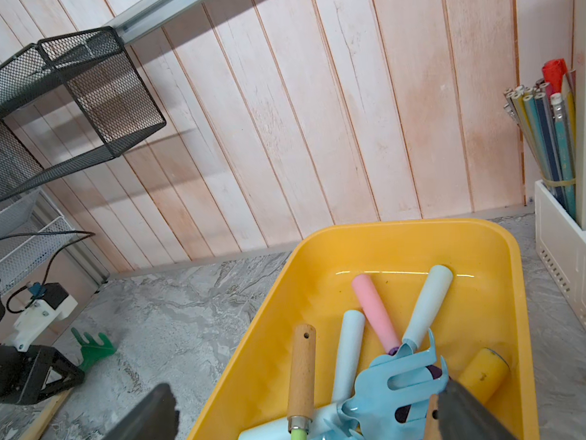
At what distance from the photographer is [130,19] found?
442 mm

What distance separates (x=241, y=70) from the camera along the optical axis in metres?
0.483

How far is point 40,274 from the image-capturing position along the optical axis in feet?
2.376

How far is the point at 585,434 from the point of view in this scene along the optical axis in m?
0.225

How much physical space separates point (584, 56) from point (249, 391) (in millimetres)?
377

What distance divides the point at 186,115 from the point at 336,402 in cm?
47.2

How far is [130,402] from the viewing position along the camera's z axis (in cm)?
46.6

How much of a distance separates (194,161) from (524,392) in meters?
0.563

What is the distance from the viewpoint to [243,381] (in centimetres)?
33.1

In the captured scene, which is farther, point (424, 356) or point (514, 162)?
point (514, 162)

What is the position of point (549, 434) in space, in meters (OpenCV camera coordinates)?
(0.194, 0.151, 0.234)

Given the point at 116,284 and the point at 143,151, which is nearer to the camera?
the point at 143,151

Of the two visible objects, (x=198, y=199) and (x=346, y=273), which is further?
(x=198, y=199)

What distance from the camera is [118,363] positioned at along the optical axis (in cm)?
55.1

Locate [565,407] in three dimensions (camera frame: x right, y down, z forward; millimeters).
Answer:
(213, 136, 241)

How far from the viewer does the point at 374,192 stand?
51.1cm

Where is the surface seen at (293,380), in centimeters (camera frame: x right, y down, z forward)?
(0.1, 13.7, 29.8)

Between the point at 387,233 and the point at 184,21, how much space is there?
0.400 meters

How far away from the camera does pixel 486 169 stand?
0.431m

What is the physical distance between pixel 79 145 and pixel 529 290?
30.46 inches

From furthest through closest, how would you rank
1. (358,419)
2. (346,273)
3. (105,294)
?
1. (105,294)
2. (346,273)
3. (358,419)

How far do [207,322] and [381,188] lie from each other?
34.3 cm

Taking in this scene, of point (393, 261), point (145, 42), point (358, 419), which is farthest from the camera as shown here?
point (145, 42)
